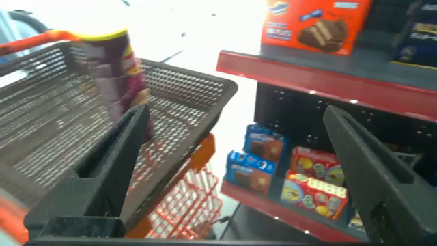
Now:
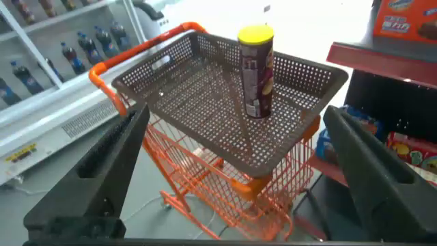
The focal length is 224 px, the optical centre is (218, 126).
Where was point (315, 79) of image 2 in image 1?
[206, 93]
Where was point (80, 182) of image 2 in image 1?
on the gripper
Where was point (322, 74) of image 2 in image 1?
[212, 86]
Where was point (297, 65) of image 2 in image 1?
[188, 77]
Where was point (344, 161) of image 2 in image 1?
on the gripper
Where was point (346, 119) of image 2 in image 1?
on the gripper
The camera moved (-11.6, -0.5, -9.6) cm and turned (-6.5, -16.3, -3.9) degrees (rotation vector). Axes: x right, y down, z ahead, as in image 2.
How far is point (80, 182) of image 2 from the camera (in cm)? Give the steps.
Same point in image 1: it moves with the camera, so can't triangulate
Depth ≈ 7.6 cm
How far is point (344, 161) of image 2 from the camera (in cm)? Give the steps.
Same point in image 1: it moves with the camera, so can't triangulate
Depth ≈ 10.3 cm
